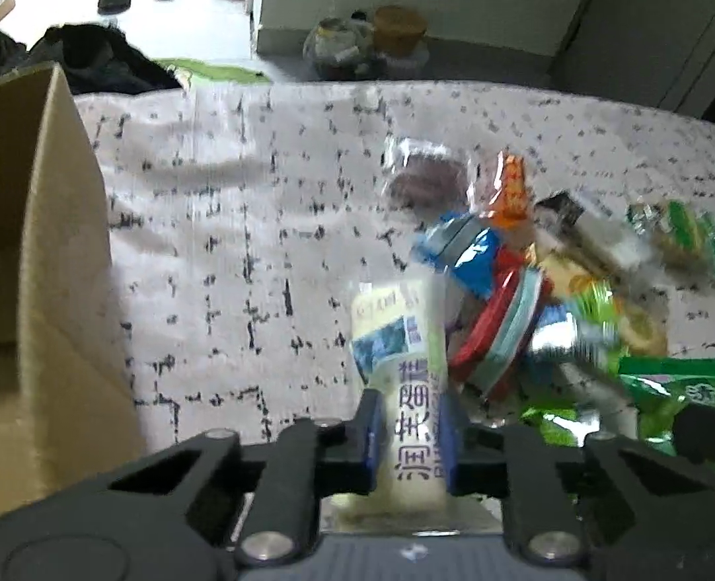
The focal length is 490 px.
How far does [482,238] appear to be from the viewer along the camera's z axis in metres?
0.233

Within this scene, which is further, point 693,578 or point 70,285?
point 70,285

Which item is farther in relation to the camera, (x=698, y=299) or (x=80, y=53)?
(x=80, y=53)

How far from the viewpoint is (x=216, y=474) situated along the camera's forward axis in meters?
0.082

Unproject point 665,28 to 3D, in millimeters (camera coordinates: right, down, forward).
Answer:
(729, -642, 894)

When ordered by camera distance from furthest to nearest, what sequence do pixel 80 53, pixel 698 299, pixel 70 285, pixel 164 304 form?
pixel 80 53 → pixel 698 299 → pixel 164 304 → pixel 70 285

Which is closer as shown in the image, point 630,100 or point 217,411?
point 217,411

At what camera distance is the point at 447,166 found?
27.9 centimetres

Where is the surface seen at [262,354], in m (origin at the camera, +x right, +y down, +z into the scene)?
(-0.042, 0.028, 0.214)

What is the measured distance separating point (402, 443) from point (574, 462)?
1.95 inches

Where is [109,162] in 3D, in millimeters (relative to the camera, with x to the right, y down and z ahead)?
(-153, -76, 266)

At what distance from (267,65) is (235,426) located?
1.135 metres

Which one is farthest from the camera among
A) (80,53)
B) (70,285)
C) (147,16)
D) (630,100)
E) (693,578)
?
(147,16)

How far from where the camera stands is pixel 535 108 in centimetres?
36.0

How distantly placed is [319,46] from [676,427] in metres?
1.100

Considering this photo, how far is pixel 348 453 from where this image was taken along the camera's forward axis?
9.9cm

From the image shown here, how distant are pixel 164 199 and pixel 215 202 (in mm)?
30

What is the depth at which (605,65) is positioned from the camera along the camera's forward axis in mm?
1128

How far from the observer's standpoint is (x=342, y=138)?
30.3 cm

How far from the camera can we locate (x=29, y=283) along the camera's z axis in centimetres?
10.8

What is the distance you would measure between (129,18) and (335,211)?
1400 millimetres

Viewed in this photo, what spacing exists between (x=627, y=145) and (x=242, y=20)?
1.263 meters

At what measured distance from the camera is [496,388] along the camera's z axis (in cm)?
20.7
